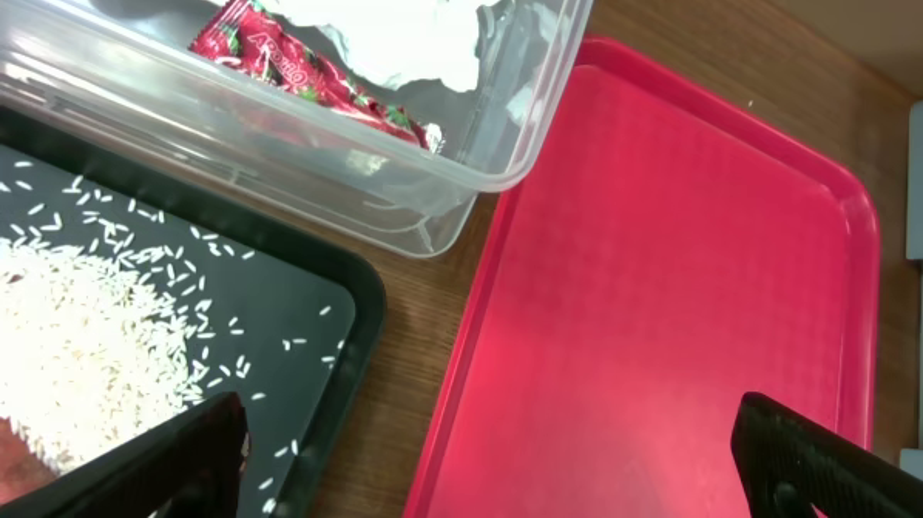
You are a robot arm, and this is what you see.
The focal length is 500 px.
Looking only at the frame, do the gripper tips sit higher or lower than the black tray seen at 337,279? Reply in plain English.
In the frame, the gripper tips appear lower than the black tray seen at 337,279.
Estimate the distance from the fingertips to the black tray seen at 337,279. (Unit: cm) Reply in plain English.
The gap is 17.8 centimetres.
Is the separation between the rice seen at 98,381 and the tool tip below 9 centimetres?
no
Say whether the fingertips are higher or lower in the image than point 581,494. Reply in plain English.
In the image, the fingertips appear higher than point 581,494.
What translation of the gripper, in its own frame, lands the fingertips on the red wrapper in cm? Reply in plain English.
12.7 centimetres to the left, 5.3 centimetres up and 19.6 centimetres forward from the fingertips.
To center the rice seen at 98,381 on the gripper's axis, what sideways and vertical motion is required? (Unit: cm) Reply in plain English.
The in-plane displacement from the gripper axis to the rice seen at 98,381 amounts to 17.1 centimetres to the left and 7.6 centimetres down.
